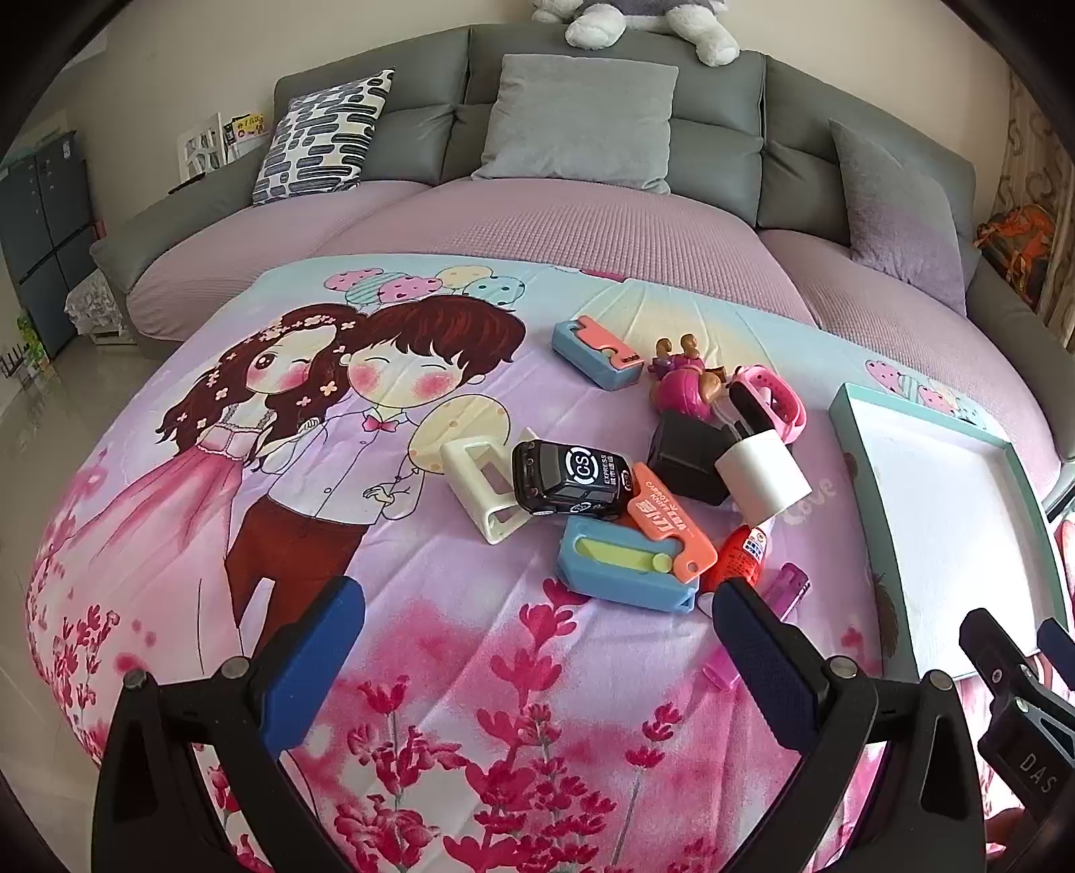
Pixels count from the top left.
From the camera's view, which side of the black toy car should you push, right or left, to slide it toward the red glue bottle @ column 739, row 553? Format: JSON Answer: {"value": "left"}
To shift the view from the red glue bottle @ column 739, row 553 toward the black toy car, should the camera pan right or left? Format: JSON Answer: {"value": "left"}
Which side edge, right or left, could the pink watch reach only after the longer sideways trip? Format: JSON Answer: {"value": "left"}
If the image were flipped top to bottom before planning, on which side, right or left, would the white charger cube @ column 762, row 475 appear? Format: JSON Answer: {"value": "right"}
